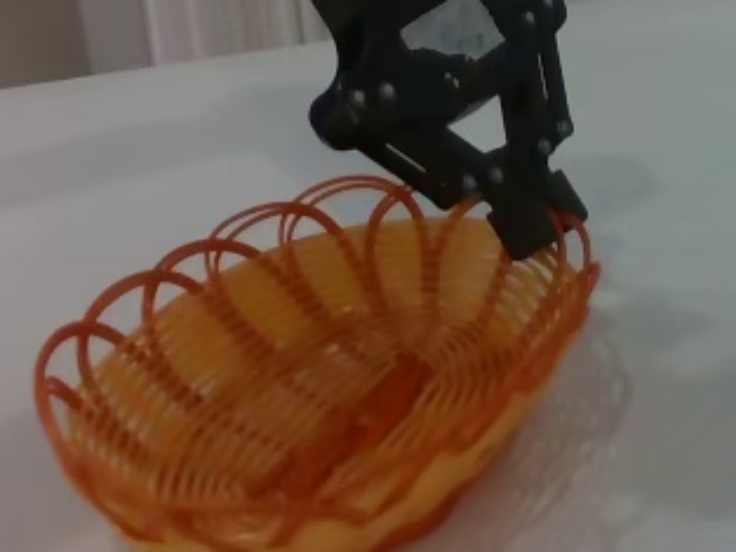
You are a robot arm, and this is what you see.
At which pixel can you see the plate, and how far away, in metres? plate not visible
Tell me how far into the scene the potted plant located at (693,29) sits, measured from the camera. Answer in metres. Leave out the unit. no potted plant in this image
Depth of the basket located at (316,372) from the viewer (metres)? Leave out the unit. 0.449
